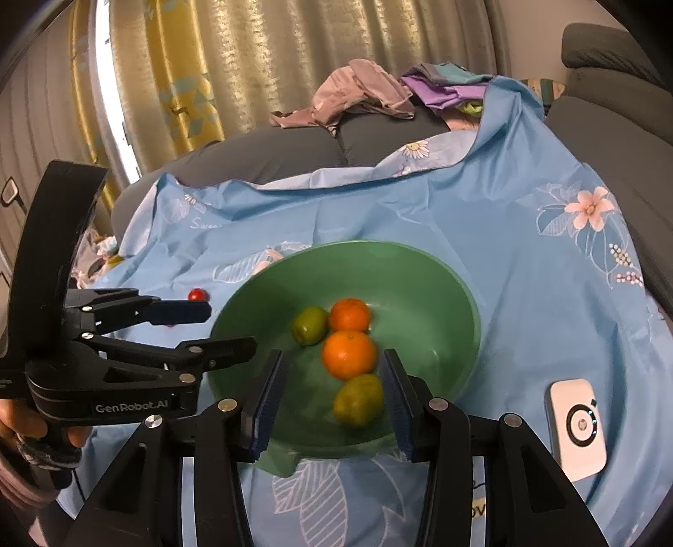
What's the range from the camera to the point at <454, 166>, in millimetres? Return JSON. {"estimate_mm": 462}
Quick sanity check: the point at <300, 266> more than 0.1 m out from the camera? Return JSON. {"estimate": true}
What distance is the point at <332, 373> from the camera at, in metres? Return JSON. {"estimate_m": 0.209}
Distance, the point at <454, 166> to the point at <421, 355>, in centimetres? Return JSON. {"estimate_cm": 43.8}
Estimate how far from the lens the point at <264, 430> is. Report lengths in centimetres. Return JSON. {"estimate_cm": 7.1}
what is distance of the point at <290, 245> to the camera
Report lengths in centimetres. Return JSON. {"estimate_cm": 41.2}
